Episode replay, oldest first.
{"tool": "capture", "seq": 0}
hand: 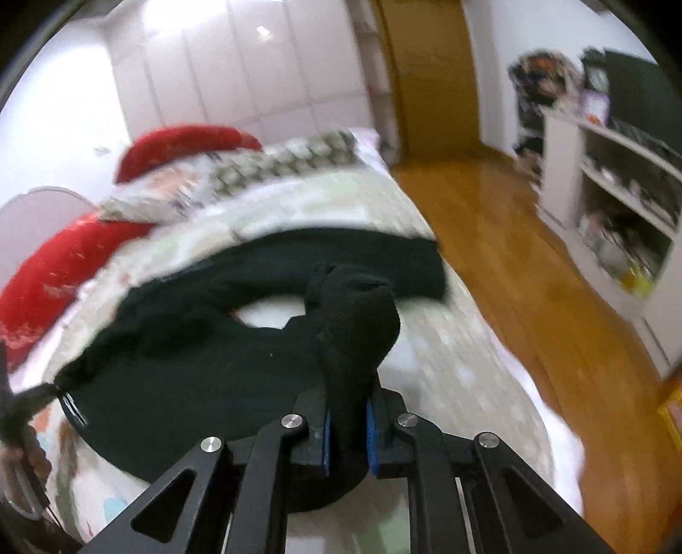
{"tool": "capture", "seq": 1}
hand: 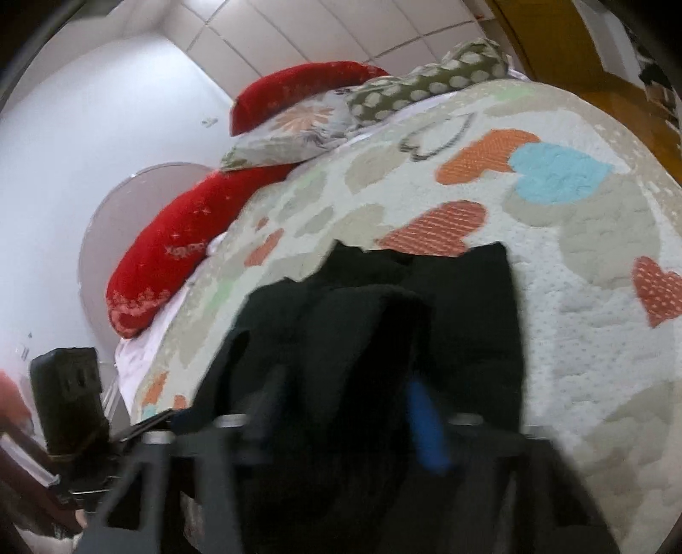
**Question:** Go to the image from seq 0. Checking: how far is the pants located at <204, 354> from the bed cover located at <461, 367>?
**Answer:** Around 9.7 in.

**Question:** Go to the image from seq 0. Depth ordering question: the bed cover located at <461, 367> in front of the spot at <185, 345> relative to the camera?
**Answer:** yes

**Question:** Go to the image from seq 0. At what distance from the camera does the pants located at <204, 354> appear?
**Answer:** Looks like 9.6 in.

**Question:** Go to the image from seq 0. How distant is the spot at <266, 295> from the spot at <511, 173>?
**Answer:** Roughly 98.4 in in a straight line.

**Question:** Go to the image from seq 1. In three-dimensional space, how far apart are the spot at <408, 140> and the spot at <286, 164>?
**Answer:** Somewhere around 20.1 in.

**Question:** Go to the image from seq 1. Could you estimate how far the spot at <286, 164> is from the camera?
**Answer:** It's 27.9 in away.

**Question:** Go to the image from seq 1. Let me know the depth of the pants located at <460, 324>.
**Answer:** Its depth is about 4.8 in.

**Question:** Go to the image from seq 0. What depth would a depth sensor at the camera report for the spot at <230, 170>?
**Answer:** About 24.1 in from the camera.

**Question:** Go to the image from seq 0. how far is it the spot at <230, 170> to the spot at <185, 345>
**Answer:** 22.0 in

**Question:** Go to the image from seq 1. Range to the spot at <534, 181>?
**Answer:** Close to 5.6 in.

